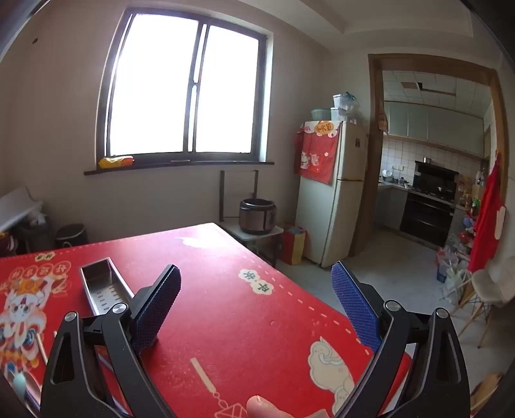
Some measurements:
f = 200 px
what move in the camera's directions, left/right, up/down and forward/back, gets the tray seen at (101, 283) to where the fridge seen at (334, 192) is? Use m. 1.069 meters right, then 0.353 meters up, then 1.231 meters forward.
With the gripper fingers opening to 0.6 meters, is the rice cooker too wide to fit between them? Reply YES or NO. NO.
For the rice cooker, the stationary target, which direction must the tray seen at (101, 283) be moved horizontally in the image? Right.
